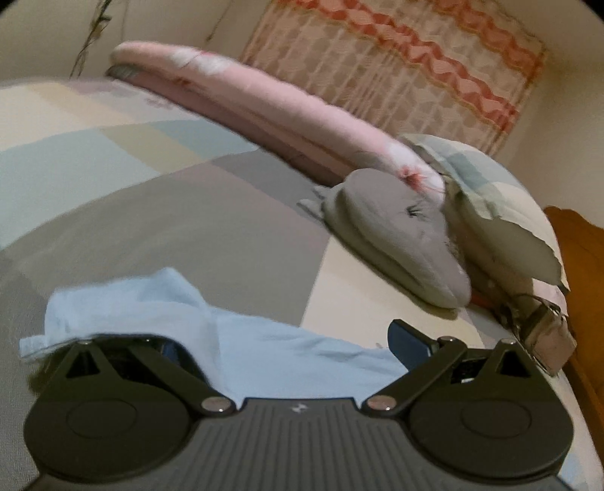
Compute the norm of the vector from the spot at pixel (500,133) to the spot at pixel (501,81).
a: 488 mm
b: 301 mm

a

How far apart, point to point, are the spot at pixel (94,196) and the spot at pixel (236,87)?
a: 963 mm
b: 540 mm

b

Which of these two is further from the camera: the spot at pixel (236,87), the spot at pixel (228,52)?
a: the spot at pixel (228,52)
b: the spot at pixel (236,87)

a

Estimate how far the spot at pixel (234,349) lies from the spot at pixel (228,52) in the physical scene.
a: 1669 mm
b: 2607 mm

b

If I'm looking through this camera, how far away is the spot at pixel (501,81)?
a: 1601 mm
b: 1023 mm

a

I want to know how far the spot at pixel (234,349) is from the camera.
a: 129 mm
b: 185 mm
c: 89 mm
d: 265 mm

b

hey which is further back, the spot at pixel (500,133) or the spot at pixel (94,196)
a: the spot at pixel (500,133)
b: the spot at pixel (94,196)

a

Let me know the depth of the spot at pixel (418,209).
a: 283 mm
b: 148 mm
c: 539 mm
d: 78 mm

c

